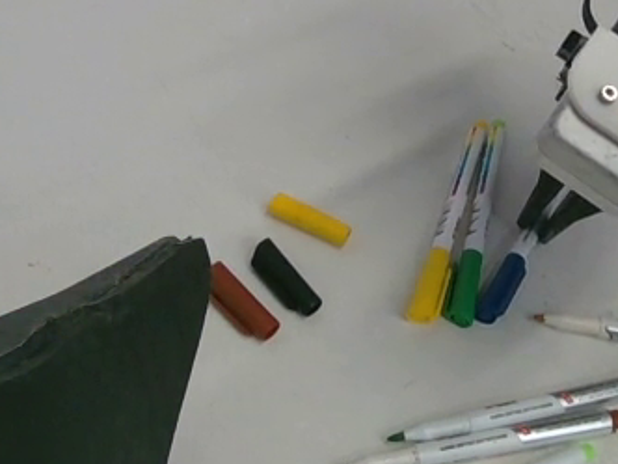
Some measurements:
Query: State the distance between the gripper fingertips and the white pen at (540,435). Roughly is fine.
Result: about 202 millimeters
